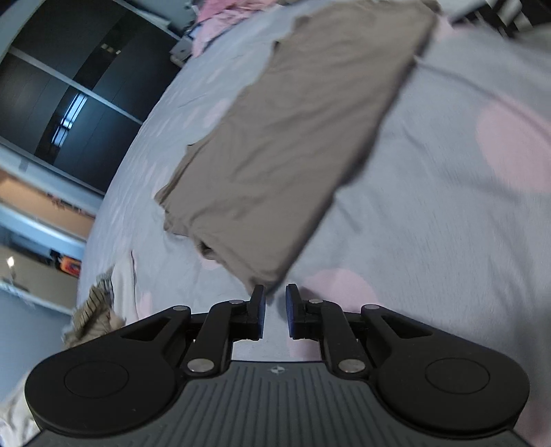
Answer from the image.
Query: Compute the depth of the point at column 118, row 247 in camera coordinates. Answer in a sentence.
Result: The point at column 118, row 247 appears at a camera distance of 56.7cm.
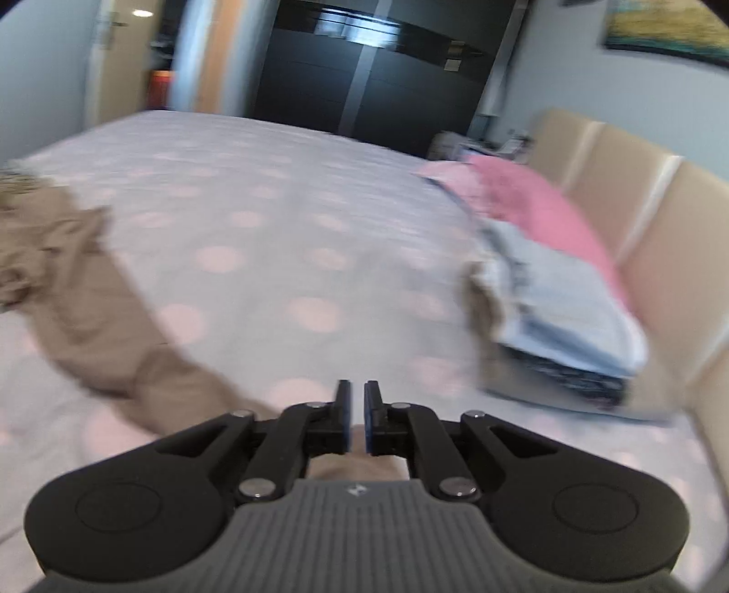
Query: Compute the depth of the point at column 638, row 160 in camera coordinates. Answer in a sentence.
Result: The point at column 638, row 160 appears at a camera distance of 75.9cm.
